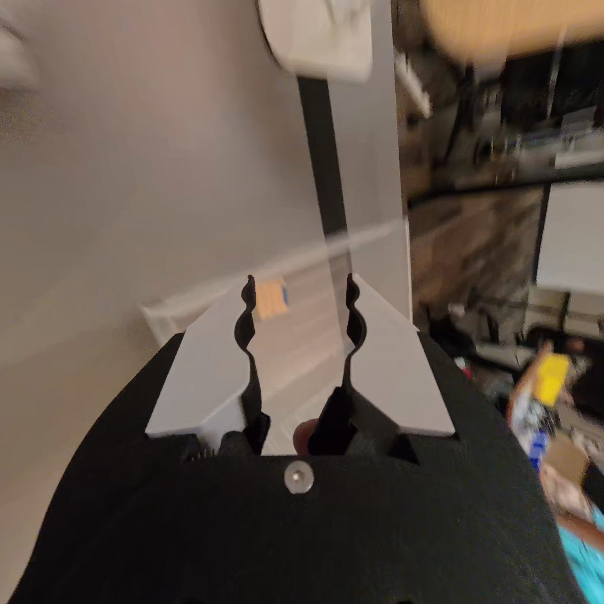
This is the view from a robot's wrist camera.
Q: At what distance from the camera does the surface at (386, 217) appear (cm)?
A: approximately 43.8 cm
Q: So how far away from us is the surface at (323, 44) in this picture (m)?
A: approximately 0.298 m
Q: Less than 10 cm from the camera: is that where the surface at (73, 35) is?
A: no
